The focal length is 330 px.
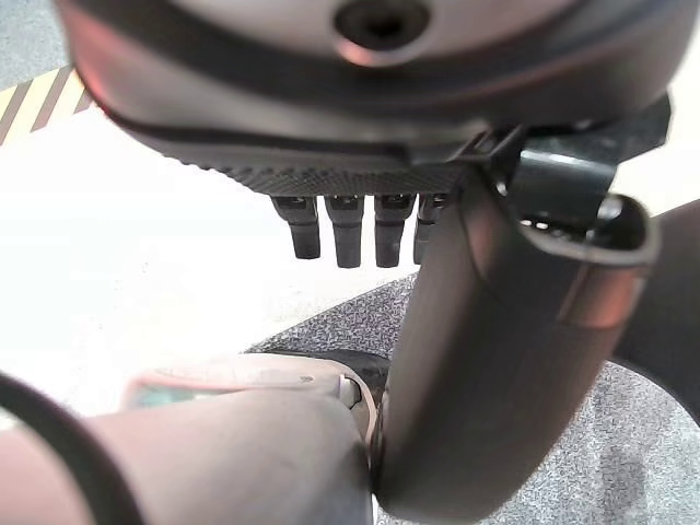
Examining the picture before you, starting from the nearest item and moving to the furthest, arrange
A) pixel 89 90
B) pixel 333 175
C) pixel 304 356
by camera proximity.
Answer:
pixel 89 90 → pixel 333 175 → pixel 304 356

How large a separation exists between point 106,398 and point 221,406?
47.1 centimetres

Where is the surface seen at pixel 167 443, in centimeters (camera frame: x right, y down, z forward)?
(-4.8, 4.1, 8.1)

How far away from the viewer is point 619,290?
0.190ft

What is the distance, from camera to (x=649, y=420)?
530 millimetres

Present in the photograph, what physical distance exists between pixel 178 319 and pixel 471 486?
484 millimetres

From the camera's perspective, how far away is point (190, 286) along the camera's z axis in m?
0.48

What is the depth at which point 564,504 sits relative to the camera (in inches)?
19.52

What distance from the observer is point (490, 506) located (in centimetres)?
9.2

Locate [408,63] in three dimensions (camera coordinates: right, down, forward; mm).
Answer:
(6, -32, 50)

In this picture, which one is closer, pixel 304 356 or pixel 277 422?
pixel 277 422

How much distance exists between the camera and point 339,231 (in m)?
0.16

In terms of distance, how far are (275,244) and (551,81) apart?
480mm

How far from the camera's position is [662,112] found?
5.8cm

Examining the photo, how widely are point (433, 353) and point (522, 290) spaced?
0.03 meters

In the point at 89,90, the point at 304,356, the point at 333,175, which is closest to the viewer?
the point at 89,90

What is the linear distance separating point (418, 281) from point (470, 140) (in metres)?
0.04

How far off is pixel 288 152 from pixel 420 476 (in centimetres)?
9.2

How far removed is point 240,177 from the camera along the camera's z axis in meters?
0.08

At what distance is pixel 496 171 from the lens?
0.213 feet

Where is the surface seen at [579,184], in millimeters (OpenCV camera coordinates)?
(39, -17, 61)

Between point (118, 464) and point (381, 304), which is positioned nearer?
point (118, 464)

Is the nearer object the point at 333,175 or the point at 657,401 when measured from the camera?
the point at 333,175
